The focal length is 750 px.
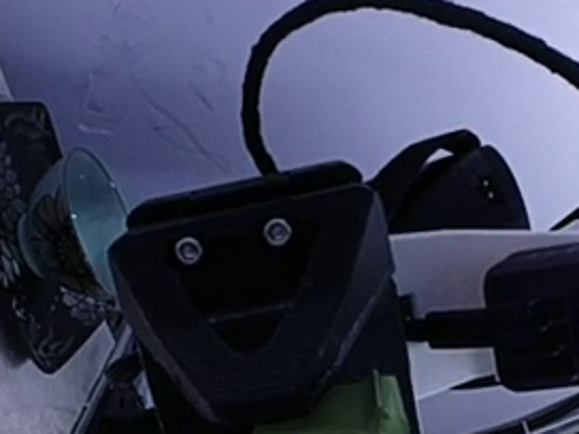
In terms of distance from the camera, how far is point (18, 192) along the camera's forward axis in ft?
1.75

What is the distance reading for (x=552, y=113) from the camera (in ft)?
2.37

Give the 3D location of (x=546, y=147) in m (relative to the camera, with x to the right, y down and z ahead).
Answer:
(0.260, -0.070, 0.731)

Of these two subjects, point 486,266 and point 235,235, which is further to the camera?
point 486,266

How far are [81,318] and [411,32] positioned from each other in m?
0.40

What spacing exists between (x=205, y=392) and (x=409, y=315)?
0.10 meters

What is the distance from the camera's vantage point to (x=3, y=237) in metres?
0.50

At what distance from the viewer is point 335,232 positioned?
0.16 meters

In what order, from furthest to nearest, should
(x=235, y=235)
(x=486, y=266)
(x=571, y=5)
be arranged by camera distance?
1. (x=571, y=5)
2. (x=486, y=266)
3. (x=235, y=235)

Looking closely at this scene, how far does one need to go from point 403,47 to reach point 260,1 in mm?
143

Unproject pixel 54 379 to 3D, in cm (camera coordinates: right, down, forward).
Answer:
(-17.9, 12.4, 54.6)

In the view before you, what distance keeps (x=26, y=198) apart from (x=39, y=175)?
1.63 inches

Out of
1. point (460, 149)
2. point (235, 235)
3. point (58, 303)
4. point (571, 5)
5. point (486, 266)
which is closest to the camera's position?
point (235, 235)

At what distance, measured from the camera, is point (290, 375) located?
120mm

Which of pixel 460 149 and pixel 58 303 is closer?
pixel 460 149

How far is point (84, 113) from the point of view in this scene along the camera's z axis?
72.5 cm

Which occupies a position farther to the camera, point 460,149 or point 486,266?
point 460,149

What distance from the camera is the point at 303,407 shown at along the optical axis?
117 millimetres

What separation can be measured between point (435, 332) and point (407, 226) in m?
0.07

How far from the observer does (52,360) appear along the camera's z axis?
0.50 m

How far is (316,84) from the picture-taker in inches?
28.12

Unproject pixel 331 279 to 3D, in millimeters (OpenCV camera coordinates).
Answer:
(8, 12, 145)

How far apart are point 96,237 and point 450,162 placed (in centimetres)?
35.0
